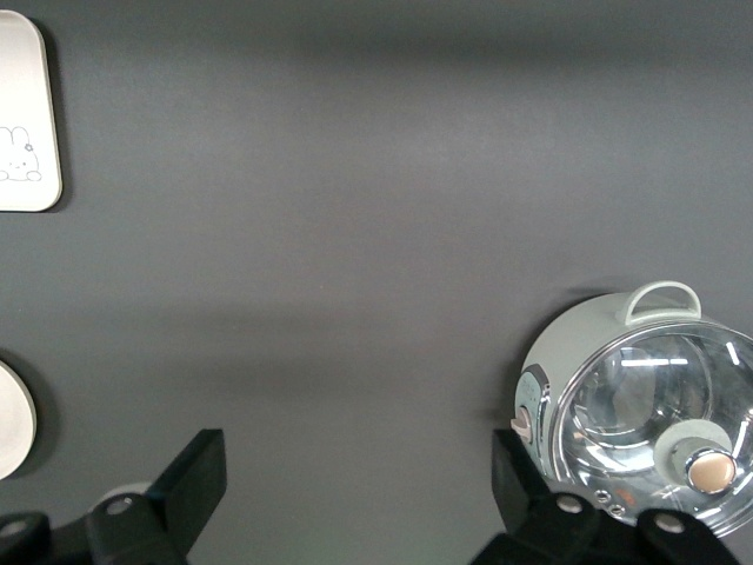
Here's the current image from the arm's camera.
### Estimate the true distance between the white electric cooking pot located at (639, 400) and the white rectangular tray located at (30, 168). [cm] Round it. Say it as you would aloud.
Seventy-seven centimetres

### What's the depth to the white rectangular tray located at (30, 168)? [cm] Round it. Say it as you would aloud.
Fifty-four centimetres

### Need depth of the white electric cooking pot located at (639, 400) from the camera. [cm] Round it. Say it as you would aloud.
Fifty-three centimetres

